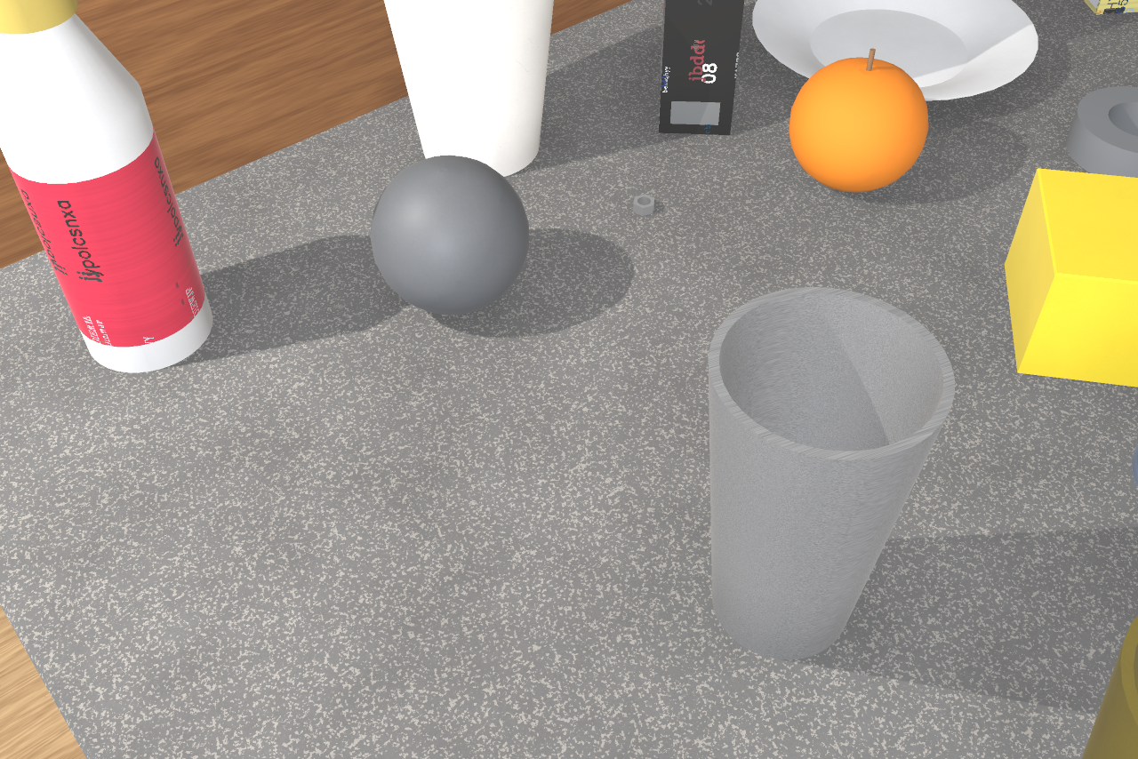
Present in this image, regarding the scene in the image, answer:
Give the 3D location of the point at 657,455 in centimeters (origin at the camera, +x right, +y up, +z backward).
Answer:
(3.4, -2.9, -44.2)

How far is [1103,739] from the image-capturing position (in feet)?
0.962

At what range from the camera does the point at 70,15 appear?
0.385 m

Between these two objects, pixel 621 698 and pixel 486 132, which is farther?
pixel 486 132

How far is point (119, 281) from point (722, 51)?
299mm

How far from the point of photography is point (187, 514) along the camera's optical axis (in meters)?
0.424

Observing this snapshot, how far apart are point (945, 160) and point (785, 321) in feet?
0.923

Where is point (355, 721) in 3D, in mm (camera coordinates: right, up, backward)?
(-68, -109, -365)

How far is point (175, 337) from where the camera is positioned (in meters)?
0.472

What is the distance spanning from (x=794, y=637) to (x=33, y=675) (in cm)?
98.1

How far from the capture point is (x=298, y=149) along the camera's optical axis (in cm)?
58.7

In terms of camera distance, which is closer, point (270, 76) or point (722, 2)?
point (722, 2)

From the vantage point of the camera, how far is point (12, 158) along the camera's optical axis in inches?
15.97

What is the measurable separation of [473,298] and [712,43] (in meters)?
0.190

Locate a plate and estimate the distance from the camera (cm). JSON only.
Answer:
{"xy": [905, 38], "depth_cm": 65.0}

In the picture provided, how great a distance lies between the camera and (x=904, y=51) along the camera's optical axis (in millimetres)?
641

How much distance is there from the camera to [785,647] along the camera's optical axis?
37.2 centimetres

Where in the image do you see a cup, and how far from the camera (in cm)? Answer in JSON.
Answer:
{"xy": [801, 497], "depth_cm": 30.6}

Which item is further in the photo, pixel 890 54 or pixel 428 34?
pixel 890 54
